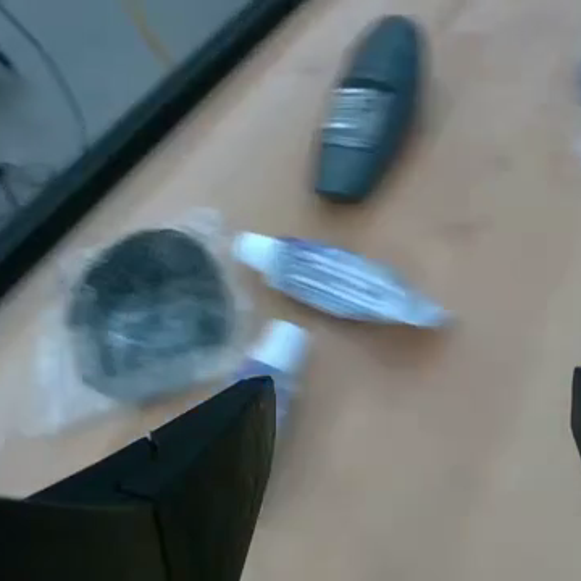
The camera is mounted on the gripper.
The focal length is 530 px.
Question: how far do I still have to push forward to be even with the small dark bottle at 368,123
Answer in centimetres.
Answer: 18 cm

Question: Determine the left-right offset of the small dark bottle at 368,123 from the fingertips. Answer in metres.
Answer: Left 0.01 m

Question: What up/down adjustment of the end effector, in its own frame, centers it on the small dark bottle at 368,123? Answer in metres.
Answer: Up 0.05 m

